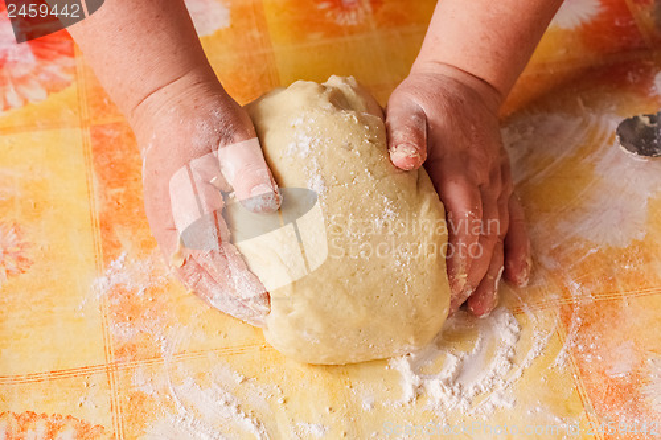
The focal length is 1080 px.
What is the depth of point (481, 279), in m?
0.829
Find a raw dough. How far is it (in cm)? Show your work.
Pixel: (357, 225)
Edges: (317, 85), (376, 357)
Size in the image = sqrt((376 - 317)**2 + (357 - 85)**2) = 278 px
True size ~ 20.0 cm
Depth = focal length * true size / size in the image = 1080 * 20.0 / 278 = 77.7 cm
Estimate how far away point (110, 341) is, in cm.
83.4
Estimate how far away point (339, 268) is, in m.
0.764
